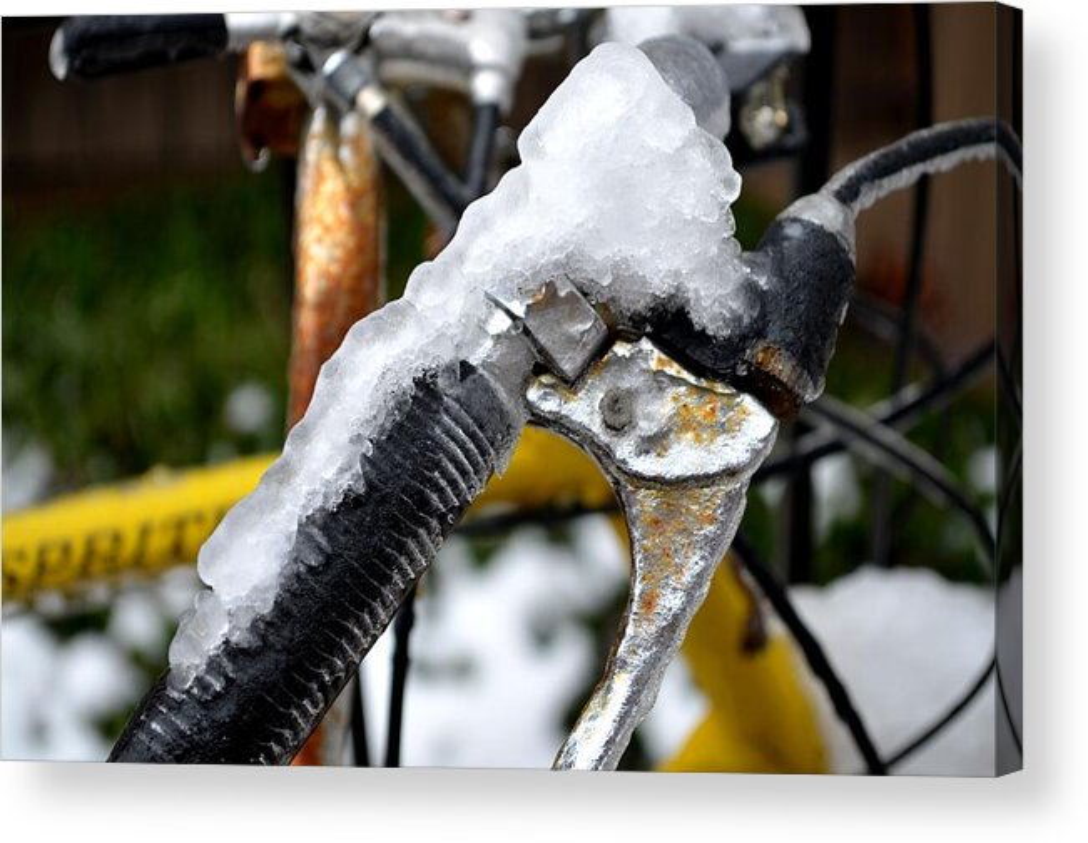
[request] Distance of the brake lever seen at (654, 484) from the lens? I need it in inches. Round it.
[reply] Estimated at 18 in.
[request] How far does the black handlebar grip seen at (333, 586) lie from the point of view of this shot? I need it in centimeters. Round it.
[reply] 42 cm from the camera.
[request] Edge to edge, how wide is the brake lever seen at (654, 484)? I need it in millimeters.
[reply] Looks like 41 mm.
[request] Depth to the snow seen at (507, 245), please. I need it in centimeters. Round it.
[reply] Its depth is about 44 cm.
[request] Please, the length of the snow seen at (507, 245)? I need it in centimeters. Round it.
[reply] I'd put the snow seen at (507, 245) at 13 cm.
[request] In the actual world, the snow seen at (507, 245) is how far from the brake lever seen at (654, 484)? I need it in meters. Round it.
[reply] Best guess: 0.05 m.
